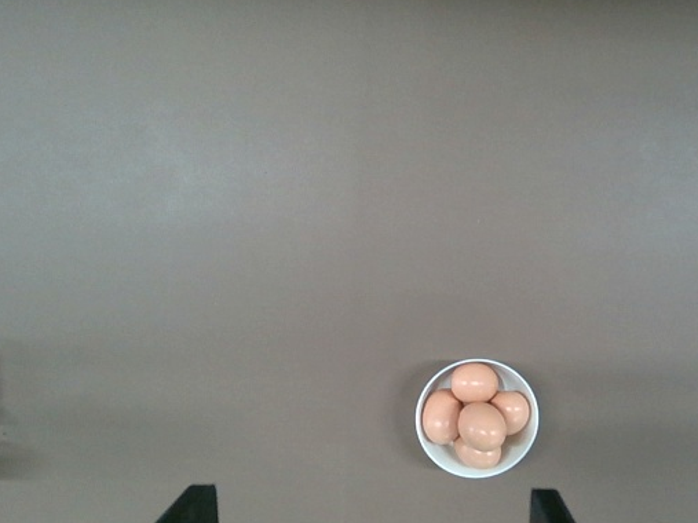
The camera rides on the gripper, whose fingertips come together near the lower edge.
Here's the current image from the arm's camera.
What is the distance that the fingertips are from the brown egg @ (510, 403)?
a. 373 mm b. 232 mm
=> a. 373 mm
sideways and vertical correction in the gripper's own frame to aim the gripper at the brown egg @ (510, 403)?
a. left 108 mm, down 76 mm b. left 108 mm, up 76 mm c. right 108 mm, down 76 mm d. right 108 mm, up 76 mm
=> c. right 108 mm, down 76 mm
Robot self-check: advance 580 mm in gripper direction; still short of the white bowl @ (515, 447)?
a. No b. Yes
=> a. No
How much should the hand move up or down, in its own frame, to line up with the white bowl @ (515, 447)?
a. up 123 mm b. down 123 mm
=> b. down 123 mm
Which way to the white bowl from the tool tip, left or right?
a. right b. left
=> a. right
